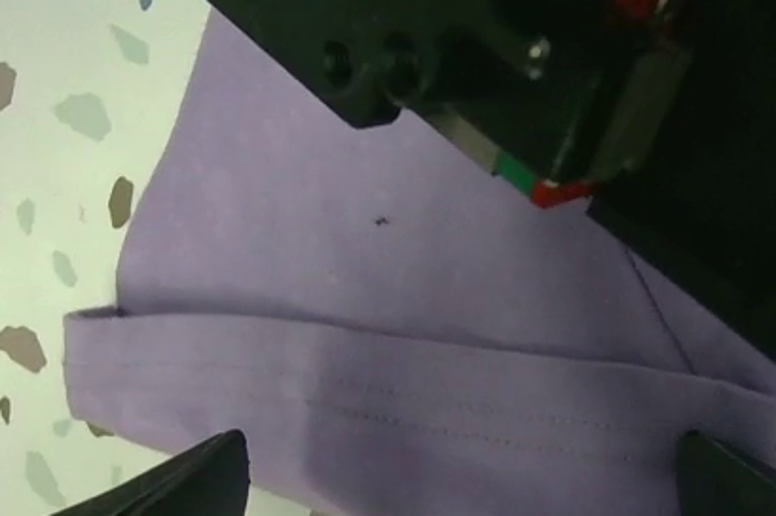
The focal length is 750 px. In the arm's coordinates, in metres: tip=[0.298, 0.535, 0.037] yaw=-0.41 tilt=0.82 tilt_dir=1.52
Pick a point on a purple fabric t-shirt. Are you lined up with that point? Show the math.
Purple fabric t-shirt: at (450, 368)
Where the gripper would land if it went straight down: (486, 431)
Gap right in the picture ~ -0.009 m
Gap up in the picture ~ 0.013 m
Picture right, in the arm's axes = (cos(yaw), sin(yaw)) = (cos(-0.41), sin(-0.41)) = (0.917, -0.399)
Picture up, in the arm's axes = (-sin(yaw), cos(yaw)) = (0.399, 0.917)
Move = gap right * picture right + gap up * picture up = -0.009 * (0.917, -0.399) + 0.013 * (0.399, 0.917) = (-0.003, 0.016) m
New position = tip + move = (0.298, 0.535) + (-0.003, 0.016) = (0.295, 0.551) m
Length of the move = sqrt((-0.003)**2 + 0.016**2) = 0.016 m
Lined up (within 0.02 m)? 0.016 < 0.02, so yes
